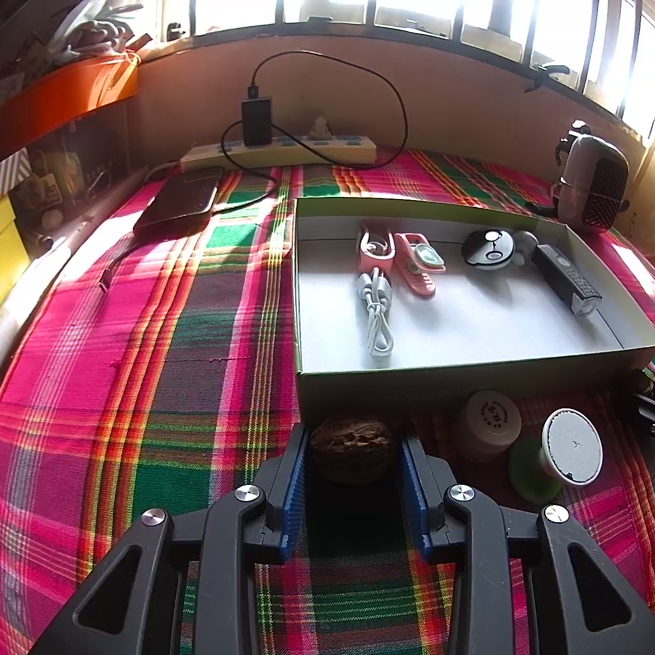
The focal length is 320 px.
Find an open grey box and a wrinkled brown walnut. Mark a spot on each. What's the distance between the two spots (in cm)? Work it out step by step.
Open grey box: pixel (456, 382), depth ~ 12.0 cm
Wrinkled brown walnut: pixel (352, 448), depth ~ 10.2 cm
Gap in the image plane ~ 4.5 cm
Depth gap = 12.0 - 10.2 = 1.8 cm
Straight-line distance = sqrt(gap in the image plane**2 + depth gap**2) = sqrt(4.5**2 + 1.8**2) = 4.8 cm
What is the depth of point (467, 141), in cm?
44.2
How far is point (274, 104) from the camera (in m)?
0.373
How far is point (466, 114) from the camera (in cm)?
40.1
